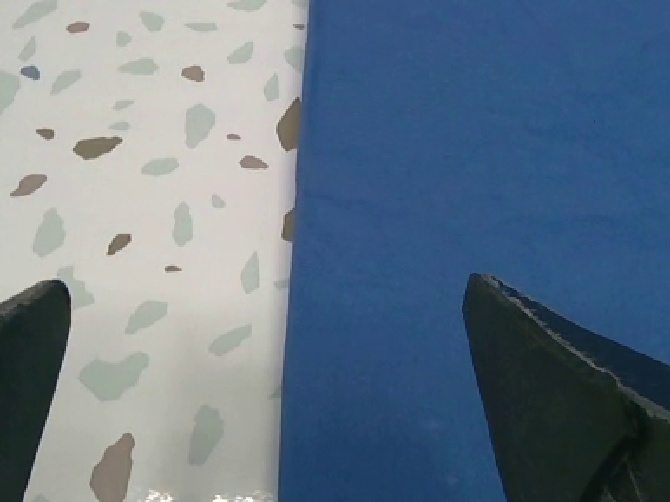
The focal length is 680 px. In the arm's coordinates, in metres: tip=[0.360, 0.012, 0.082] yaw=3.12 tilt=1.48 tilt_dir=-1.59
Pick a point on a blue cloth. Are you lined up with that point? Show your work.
Blue cloth: pixel (578, 84)
Where the gripper would land if lowered straight down: (297, 399)
Gap right in the image ≈ 0.111 m
Gap up in the image ≈ 0.120 m
Image right, in the arm's axes = (cos(yaw), sin(yaw)) = (cos(3.12), sin(3.12)) = (-1.000, 0.022)
Image up, in the arm's axes = (-sin(yaw), cos(yaw)) = (-0.022, -1.000)
Move = gap right × image right + gap up × image up = 0.111 × (-1.000, 0.022) + 0.120 × (-0.022, -1.000) = (-0.114, -0.118) m
New position = tip + move = (0.360, 0.012) + (-0.114, -0.118) = (0.246, -0.106) m
Distance to move = √((-0.114)² + (-0.118)²) = 0.164 m
Lined up (within 0.02 m)? 0.164 ≥ 0.02, so no
